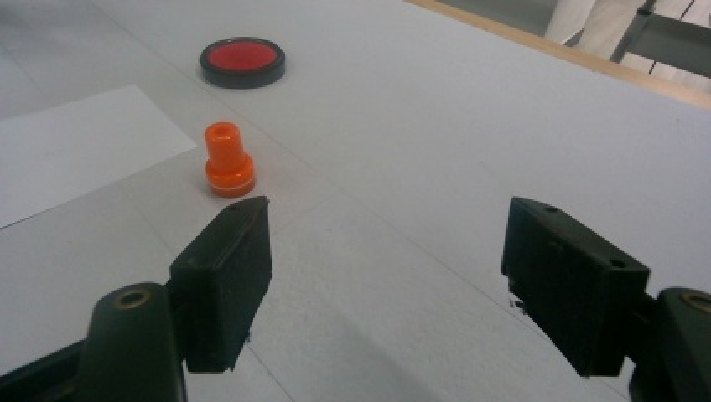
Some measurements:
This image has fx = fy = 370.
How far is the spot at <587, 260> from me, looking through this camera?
7cm.
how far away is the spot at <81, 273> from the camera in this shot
17cm.
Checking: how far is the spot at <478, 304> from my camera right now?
17cm.
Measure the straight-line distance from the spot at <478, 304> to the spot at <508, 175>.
10cm.
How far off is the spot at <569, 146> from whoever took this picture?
26cm.
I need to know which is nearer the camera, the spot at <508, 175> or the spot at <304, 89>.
The spot at <508, 175>.
